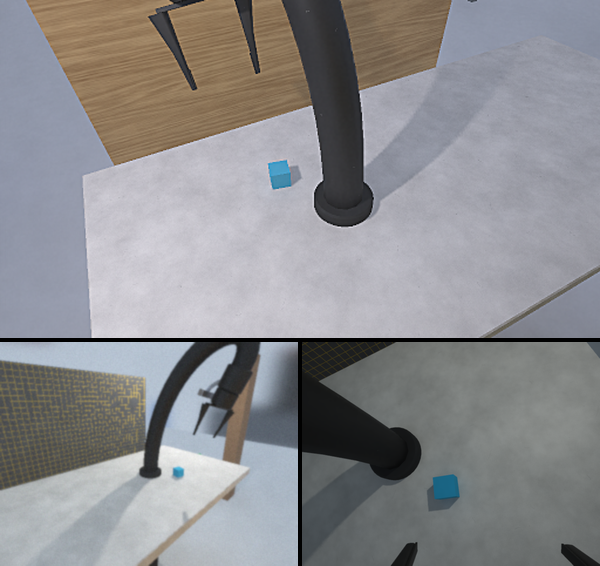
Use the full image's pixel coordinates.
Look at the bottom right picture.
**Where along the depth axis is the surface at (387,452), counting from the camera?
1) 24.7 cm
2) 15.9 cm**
1) 24.7 cm

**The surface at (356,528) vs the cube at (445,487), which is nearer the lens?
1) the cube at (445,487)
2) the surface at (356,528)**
1) the cube at (445,487)

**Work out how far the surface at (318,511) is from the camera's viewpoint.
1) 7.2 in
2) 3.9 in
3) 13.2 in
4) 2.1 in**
3) 13.2 in

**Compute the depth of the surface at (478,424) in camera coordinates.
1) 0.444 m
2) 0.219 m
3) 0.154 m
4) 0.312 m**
4) 0.312 m

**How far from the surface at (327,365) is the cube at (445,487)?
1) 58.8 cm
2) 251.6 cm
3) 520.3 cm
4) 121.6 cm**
1) 58.8 cm

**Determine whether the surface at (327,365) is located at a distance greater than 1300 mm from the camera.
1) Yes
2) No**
2) No

